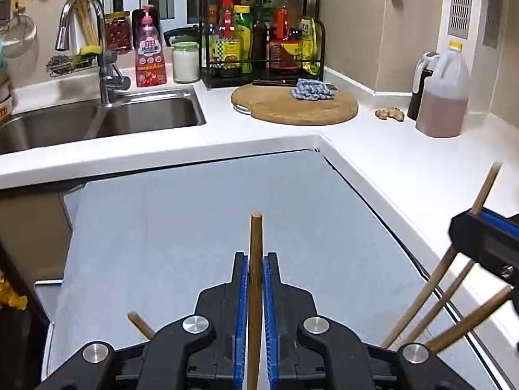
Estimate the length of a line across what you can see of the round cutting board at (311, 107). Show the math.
Actual span ≈ 34.1 cm
Edges: (231, 101), (358, 111)
Apparent span = √((358 − 231)² + (111 − 101)²) = 127 px
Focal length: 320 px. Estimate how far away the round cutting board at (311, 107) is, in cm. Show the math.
Distance = focal length × actual span / apparent span = 320 × 34.1 / 127 = 85.9 cm
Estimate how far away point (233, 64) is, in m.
0.983
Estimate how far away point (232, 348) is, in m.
0.073
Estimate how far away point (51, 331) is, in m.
0.731
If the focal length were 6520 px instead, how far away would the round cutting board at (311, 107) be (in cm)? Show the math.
Distance = focal length × actual span / apparent span = 6520 × 34.1 / 127 = 1750.6 cm
